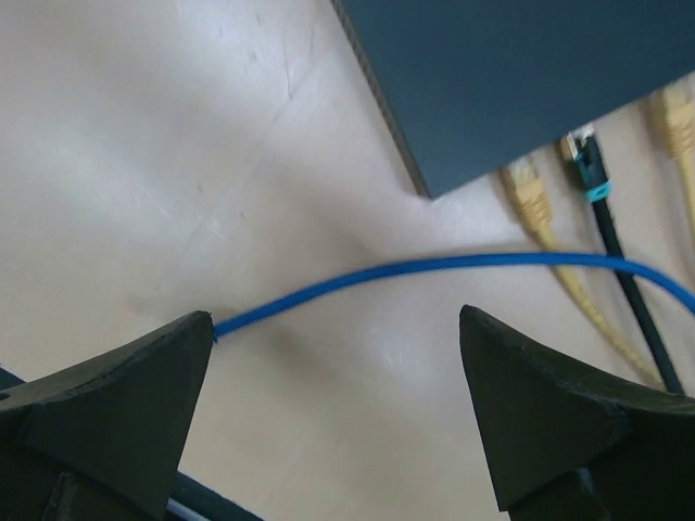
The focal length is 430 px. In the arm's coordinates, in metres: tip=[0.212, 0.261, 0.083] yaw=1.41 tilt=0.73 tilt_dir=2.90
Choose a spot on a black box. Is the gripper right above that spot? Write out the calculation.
Black box: pixel (521, 75)
Going straight down, the gripper lands at: (330, 287)
Offset right in the picture ≈ 0.078 m
Offset up in the picture ≈ 0.091 m
Picture right, in the arm's axes = (cos(yaw), sin(yaw)) = (cos(1.41), sin(1.41)) = (0.160, 0.987)
Picture up, in the arm's axes = (-sin(yaw), cos(yaw)) = (-0.987, 0.160)
Move = offset right · picture right + offset up · picture up = 0.078 · (0.160, 0.987) + 0.091 · (-0.987, 0.160) = (-0.077, 0.092) m
Goal = tip + move = (0.212, 0.261) + (-0.077, 0.092) = (0.135, 0.353) m
Distance to move = √((-0.077)² + 0.092²) = 0.120 m
Lined up (within 0.02 m)? 0.120 ≥ 0.02, so no
